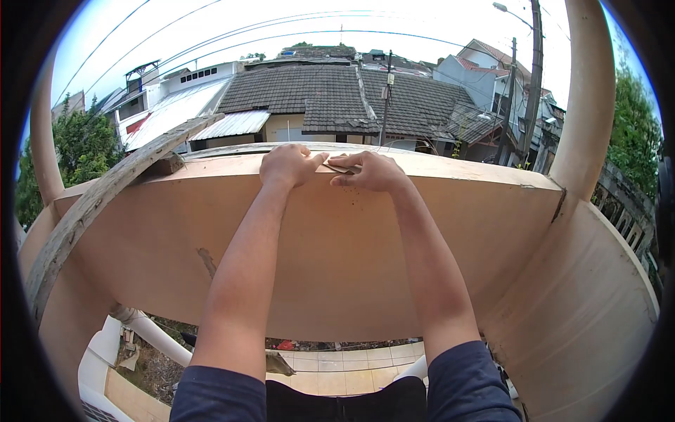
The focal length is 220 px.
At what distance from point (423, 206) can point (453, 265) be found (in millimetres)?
111

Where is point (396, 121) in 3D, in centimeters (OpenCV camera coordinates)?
(230.3, -396.3, 877.7)

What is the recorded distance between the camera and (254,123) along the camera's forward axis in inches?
344.67

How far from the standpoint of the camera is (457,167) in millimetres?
508

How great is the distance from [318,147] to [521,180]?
1151mm

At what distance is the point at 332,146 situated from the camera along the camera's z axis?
4.375ft

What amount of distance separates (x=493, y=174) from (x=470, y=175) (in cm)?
11.0

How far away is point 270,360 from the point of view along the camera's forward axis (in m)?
1.215

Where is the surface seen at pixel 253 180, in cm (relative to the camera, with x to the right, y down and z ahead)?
(-19.8, -6.8, 43.8)

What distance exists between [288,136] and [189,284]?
9.338 metres

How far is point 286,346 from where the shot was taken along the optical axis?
331.4cm

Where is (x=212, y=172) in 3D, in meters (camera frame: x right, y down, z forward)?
(-0.299, -0.087, 0.416)

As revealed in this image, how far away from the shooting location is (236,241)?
274 mm

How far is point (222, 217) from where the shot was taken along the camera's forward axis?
492 mm

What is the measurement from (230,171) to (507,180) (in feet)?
2.340

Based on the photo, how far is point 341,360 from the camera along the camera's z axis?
2.988 m

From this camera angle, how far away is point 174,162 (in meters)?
0.431
